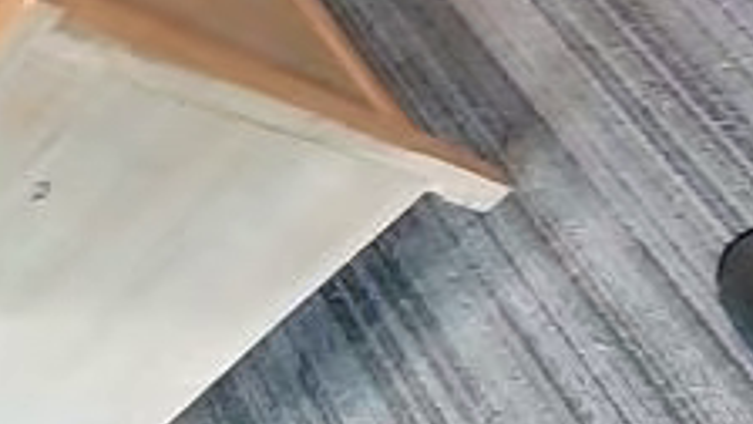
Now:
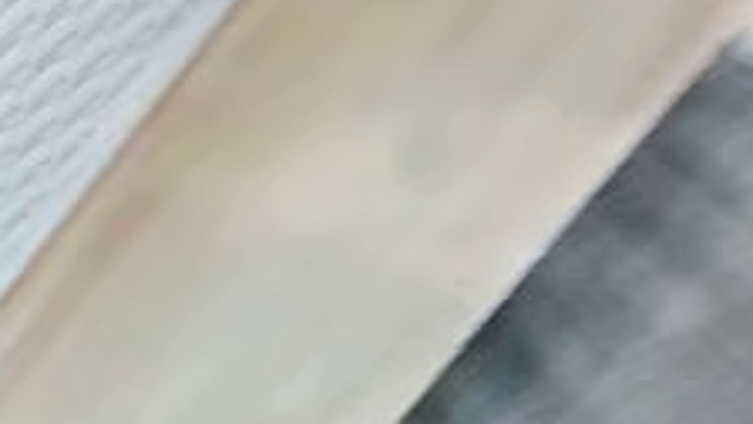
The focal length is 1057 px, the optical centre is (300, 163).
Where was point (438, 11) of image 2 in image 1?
[14, 294]
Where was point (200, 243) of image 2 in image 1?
out of view
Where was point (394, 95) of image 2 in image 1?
out of view
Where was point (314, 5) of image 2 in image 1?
out of view
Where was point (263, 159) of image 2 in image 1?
out of view
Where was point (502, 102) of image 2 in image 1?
[129, 314]
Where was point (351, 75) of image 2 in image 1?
out of view
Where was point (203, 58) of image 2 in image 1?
out of view
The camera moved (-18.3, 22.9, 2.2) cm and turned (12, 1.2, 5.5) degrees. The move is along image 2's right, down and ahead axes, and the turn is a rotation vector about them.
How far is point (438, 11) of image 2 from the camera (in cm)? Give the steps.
Match in image 1: (14, 294)
Lens distortion: small
Without the rotation = (14, 294) rotated by (-12, -1.2, -5.5) degrees = (0, 560)
Parallax in y = 560 - 11 = 549 px
Pixels from centre = 560 - 163 = 397 px
Depth = (focal length * move down - pixels from centre * move ahead) / parallax = (1057 * 22.9 - 397 * 2.2) / 549 = (24205.3 - 873.4) / 549 = 23331.9 / 549 = 42.5 cm
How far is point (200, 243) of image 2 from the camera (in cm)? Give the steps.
Match in image 1: out of view, so can't triangulate
Estimated depth ~ 42.0 cm
